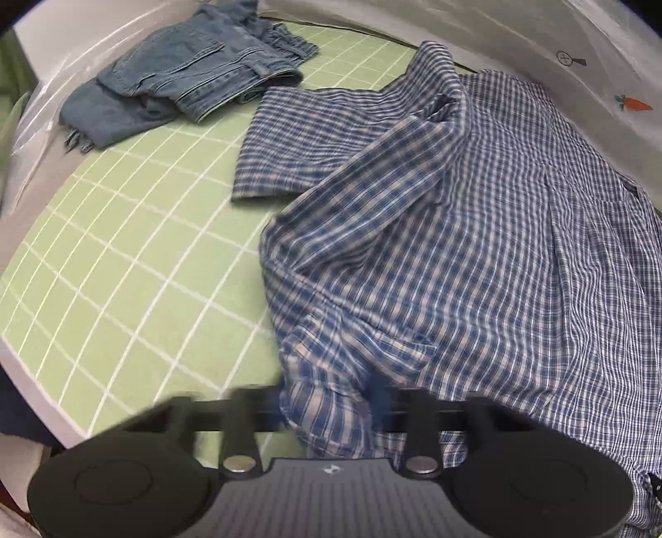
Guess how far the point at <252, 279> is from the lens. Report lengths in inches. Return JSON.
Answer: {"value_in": 8.1}
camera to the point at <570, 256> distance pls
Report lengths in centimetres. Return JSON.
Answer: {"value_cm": 23.8}
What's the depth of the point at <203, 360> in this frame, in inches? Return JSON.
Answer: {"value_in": 7.2}
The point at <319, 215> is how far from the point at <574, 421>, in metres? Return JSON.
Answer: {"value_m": 0.269}
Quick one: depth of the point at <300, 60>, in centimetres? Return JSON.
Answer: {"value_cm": 32.4}
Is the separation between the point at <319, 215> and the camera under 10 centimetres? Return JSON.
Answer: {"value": false}
